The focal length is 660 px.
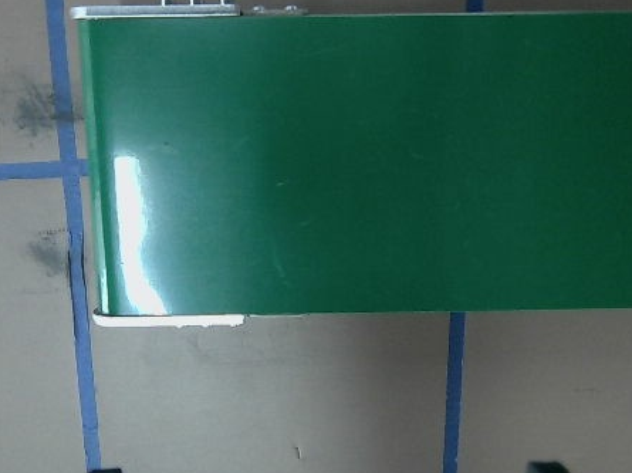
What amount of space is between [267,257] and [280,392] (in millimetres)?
128

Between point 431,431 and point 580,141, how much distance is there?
8.38 inches

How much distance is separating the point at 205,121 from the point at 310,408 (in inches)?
8.26

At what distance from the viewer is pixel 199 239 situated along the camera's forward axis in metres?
0.339

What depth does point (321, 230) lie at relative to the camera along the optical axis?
1.126 ft

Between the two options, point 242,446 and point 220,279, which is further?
point 242,446

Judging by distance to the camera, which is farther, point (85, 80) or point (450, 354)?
point (450, 354)

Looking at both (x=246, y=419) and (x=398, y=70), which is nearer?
(x=398, y=70)

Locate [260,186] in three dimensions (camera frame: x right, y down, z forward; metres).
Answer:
(-0.029, -0.026, 0.337)

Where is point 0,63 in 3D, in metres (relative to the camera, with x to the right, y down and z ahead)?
(-0.186, -0.102, 0.376)

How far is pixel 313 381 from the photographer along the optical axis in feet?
1.418

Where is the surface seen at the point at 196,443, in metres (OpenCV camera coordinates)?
(-0.080, 0.140, 0.436)

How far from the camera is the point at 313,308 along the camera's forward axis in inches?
13.78

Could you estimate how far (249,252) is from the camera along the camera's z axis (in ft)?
1.122

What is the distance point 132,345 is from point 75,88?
0.541ft

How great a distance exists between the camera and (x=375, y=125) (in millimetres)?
335

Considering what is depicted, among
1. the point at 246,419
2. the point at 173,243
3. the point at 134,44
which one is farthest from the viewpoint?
the point at 246,419

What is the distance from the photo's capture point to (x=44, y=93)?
38.2cm

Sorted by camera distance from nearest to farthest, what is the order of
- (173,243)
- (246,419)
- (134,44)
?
(134,44) → (173,243) → (246,419)

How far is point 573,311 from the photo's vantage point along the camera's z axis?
17.10 inches

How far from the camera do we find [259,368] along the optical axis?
0.428 metres

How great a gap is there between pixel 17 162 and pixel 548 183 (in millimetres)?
305

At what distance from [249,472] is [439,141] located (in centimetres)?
25.7
